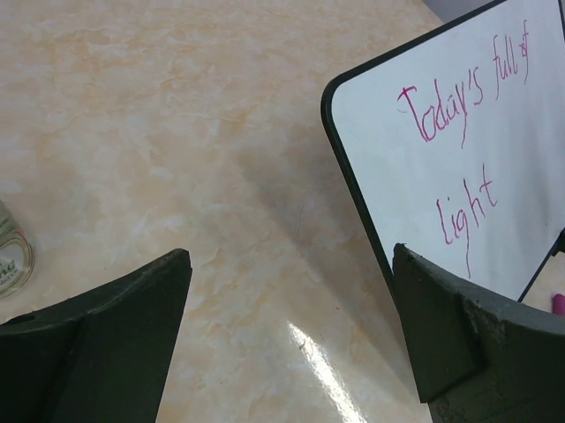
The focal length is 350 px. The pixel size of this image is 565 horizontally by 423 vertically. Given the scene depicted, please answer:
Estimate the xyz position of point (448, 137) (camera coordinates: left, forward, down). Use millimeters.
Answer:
(-136, 288, -62)

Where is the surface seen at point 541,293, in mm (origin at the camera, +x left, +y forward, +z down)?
(-319, 427, 102)

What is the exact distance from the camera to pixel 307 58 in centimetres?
51.4

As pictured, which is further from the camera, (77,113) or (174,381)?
(77,113)

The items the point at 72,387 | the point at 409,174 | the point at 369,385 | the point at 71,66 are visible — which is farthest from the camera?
the point at 71,66

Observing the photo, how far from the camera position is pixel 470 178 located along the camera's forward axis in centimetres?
30.9

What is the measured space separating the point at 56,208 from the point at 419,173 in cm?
31.2

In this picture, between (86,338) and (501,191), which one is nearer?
(86,338)

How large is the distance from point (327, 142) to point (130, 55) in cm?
26.4

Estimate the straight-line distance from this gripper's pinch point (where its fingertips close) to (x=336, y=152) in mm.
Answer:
99

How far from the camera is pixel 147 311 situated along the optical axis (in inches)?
4.10

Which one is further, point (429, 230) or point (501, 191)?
point (501, 191)

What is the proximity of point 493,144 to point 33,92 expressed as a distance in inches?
18.35

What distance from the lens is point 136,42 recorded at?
429 millimetres

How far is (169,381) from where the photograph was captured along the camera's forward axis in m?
0.268

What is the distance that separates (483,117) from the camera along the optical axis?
318 mm

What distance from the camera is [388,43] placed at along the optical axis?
1.971 feet

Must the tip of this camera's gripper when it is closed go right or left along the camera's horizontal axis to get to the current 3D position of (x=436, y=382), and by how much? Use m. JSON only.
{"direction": "right", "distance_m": 0.043}

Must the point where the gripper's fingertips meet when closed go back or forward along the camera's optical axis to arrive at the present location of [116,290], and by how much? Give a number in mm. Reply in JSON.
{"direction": "back", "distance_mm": 54}

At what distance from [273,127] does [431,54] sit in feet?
0.671

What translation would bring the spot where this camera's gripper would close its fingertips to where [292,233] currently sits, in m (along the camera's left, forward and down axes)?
(-0.005, 0.214, 0.004)

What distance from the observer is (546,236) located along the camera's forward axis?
0.412 m

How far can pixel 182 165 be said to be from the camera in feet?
1.192

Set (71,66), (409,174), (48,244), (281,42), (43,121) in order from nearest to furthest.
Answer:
1. (409,174)
2. (48,244)
3. (43,121)
4. (71,66)
5. (281,42)

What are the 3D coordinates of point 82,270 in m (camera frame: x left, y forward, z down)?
(0.172, 0.287, 0.050)

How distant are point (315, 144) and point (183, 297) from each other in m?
0.328

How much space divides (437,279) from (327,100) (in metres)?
0.141
